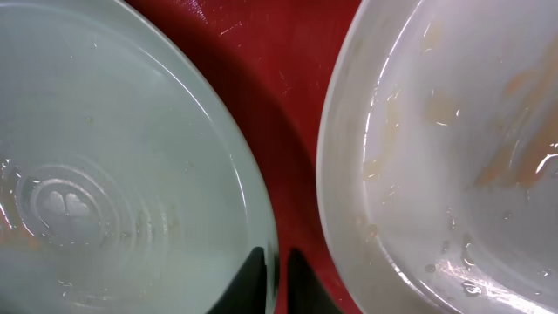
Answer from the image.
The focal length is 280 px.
Between the surface at <238, 280> and the surface at <411, 238>, the object deeper in the scene is the surface at <411, 238>.
Measured from the camera, the surface at <112, 243> is 12 cm away.
Taking depth into account, the surface at <439, 296> and the surface at <129, 231> are 13 cm apart.
From where the picture was taken, the surface at <534, 237> is about 10 cm away.
The camera sees the surface at <439, 296> at a depth of 11 cm.
Relative to the camera, the surface at <129, 231> sits at a depth of 12 cm.
The surface at <126, 94> appears at a camera distance of 10 cm.
The distance of the surface at <534, 237> from the surface at <112, 243> is about 16 cm.
